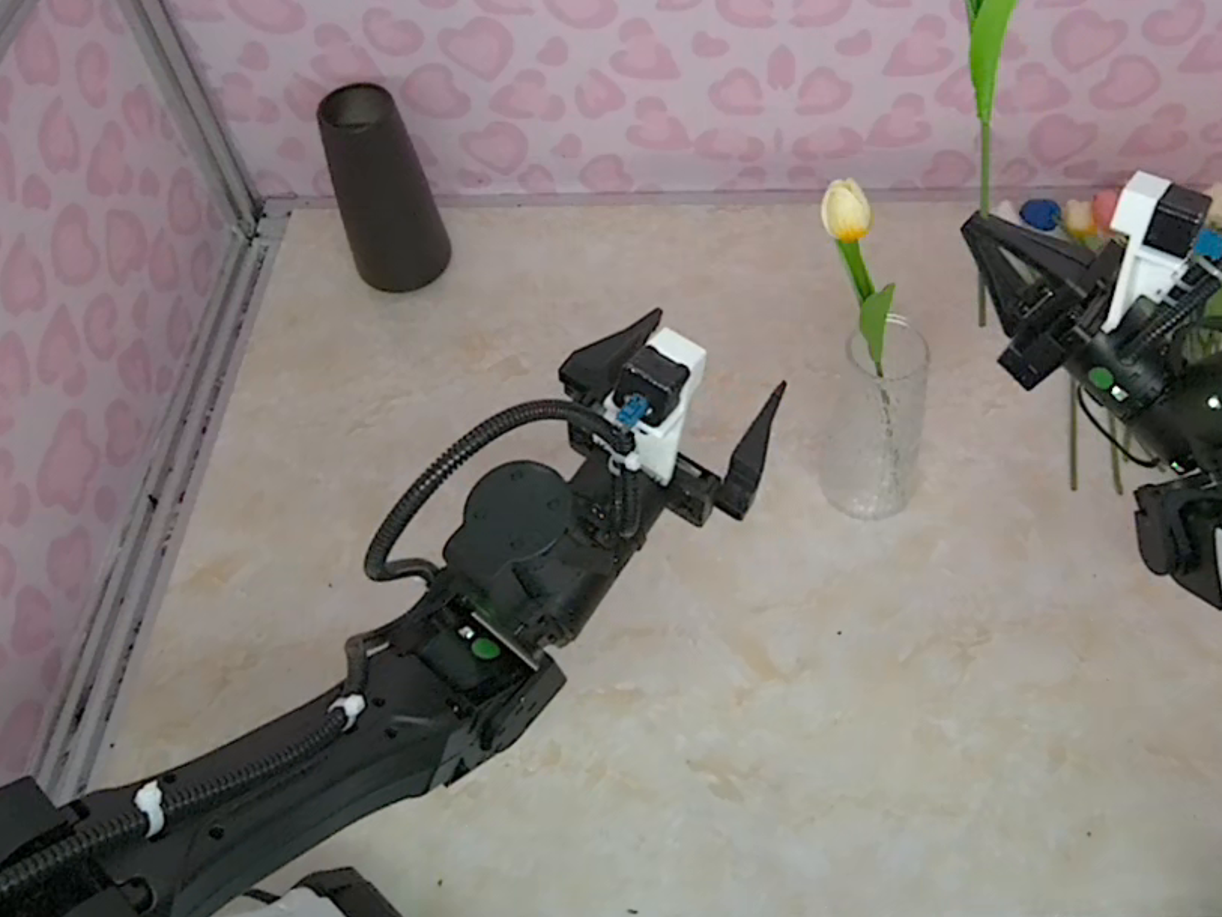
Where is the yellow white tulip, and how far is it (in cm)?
(846, 211), 79.8 cm
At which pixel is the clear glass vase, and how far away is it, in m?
(875, 435), 0.897 m
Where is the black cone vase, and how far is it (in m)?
(399, 241), 1.116 m
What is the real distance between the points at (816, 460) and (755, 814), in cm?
30.7
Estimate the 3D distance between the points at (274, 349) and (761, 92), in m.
0.55
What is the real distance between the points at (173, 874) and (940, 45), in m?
0.94
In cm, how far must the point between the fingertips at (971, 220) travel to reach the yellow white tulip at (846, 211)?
10.0
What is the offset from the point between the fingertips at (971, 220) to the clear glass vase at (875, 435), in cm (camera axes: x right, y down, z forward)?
-4.0, 16.0, 16.6
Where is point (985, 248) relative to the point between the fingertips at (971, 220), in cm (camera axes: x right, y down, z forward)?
0.8, 1.9, -0.2
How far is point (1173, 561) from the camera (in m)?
0.67
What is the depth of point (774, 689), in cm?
88.8
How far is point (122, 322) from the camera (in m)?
1.04
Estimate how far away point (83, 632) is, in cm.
96.9
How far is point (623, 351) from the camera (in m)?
0.71
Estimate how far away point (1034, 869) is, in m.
0.81
